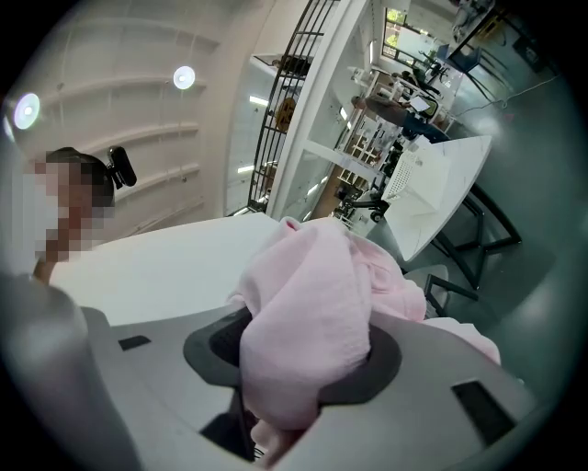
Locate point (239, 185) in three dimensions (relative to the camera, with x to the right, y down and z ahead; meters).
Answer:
(-2.915, -2.695, 7.149)

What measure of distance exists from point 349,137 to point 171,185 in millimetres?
5845

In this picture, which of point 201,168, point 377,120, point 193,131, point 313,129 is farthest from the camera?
point 201,168

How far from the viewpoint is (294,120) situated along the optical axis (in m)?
2.630

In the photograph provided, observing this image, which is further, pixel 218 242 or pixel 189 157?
pixel 189 157

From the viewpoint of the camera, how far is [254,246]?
1.514 m

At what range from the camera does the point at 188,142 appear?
374.0 cm

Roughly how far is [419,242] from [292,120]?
3415 millimetres

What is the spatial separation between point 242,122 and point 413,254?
22.613 feet

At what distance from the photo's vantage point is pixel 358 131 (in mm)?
2437

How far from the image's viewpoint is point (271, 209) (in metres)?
4.267

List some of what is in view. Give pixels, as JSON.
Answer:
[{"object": "pink garment", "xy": [312, 313]}]

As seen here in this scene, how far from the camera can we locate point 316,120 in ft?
8.784

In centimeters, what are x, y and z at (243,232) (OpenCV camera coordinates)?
(-58.8, -2.6, 163.5)

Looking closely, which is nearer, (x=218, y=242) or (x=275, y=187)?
(x=218, y=242)

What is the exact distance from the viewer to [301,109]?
2.431 meters

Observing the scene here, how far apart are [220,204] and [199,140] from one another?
272.4 centimetres

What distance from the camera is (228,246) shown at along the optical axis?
137.1cm
